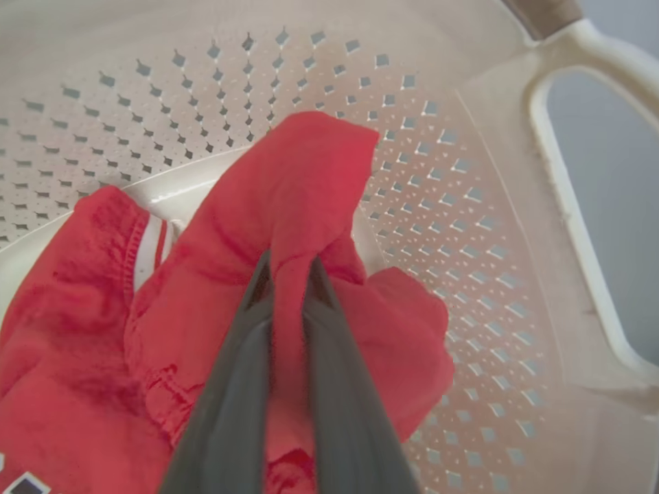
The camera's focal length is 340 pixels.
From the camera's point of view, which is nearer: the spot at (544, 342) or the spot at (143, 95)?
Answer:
the spot at (143, 95)
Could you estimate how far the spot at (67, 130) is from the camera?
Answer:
about 121mm
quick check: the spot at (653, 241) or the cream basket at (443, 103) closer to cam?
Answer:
the cream basket at (443, 103)
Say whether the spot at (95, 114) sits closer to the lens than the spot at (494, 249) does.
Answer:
yes
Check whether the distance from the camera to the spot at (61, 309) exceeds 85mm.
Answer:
yes
